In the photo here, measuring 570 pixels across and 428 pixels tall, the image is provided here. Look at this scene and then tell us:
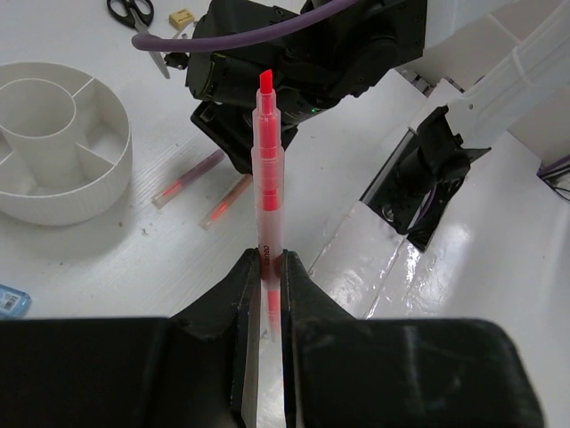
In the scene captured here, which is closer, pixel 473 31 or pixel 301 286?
pixel 301 286

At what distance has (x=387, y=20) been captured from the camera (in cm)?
21.8

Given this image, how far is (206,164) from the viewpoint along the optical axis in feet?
1.501

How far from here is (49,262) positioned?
0.356 meters

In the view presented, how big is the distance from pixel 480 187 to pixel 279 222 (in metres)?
0.614

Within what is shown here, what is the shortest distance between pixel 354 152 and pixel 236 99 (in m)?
0.330

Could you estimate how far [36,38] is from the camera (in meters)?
0.445

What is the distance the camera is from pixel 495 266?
56.7cm

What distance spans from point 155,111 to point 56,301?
26.2 cm

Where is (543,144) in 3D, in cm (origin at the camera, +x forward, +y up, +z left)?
(69.7, 15.1, -51.8)

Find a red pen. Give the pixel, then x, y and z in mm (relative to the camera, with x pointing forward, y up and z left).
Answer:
[266,169], at (108, 15, 6)

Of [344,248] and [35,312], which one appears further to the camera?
[344,248]

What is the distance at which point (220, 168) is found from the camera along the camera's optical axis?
46.5 centimetres

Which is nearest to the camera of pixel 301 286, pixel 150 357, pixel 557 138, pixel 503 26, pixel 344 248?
pixel 150 357

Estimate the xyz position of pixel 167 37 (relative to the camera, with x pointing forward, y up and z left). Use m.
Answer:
(0.518, 0.273, 0.179)

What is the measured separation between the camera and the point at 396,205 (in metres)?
0.542

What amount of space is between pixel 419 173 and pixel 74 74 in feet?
1.473

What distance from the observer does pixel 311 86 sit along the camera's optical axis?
0.874 feet
